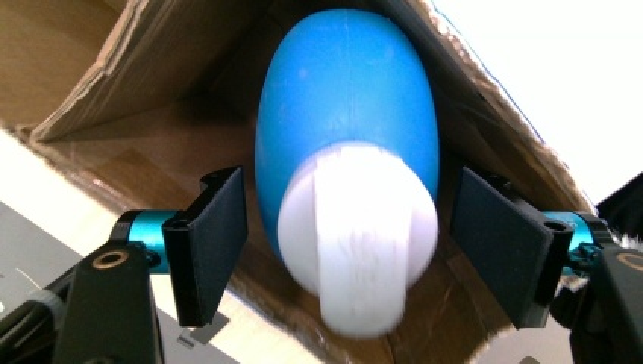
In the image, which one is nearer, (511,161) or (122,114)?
(511,161)

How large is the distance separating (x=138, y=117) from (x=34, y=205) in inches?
9.40

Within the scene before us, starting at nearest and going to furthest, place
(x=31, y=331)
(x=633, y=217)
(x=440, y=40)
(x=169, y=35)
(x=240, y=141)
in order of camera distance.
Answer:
(x=31, y=331) → (x=440, y=40) → (x=169, y=35) → (x=240, y=141) → (x=633, y=217)

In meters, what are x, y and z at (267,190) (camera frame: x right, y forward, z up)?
(-0.012, 0.072, -0.002)

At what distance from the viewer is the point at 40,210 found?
28.8cm

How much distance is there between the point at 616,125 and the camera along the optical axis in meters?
0.26

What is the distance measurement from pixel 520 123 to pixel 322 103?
0.06 metres

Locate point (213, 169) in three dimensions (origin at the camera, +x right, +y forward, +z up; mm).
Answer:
(-47, 142, 6)

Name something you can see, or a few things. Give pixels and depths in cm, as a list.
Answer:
- bottle (345,114): 6.4 cm
- white cap (357,234): 5.7 cm

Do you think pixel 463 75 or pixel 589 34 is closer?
pixel 463 75

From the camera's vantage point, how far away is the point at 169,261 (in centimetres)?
6.7

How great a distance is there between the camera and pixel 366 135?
63mm

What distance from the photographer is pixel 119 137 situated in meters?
0.12

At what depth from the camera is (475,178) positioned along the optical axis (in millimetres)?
92

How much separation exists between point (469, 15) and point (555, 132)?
118 mm

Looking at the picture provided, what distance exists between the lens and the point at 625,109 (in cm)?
25.6

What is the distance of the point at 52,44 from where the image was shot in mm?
136

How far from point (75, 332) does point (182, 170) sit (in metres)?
0.09
